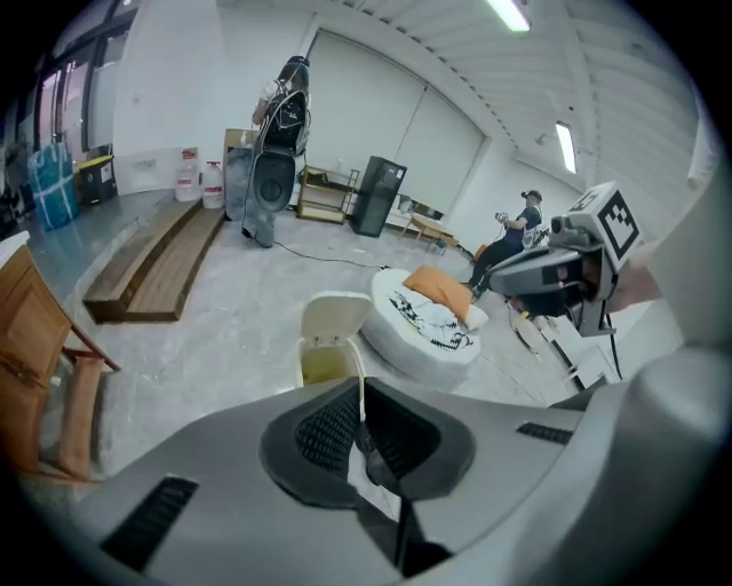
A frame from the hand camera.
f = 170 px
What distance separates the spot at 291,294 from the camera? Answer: 117 centimetres
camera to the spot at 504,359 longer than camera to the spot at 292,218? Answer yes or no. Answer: no
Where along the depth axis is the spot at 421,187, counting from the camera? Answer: 292 centimetres
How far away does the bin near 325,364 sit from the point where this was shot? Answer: 69 centimetres
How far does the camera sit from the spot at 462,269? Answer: 307 centimetres
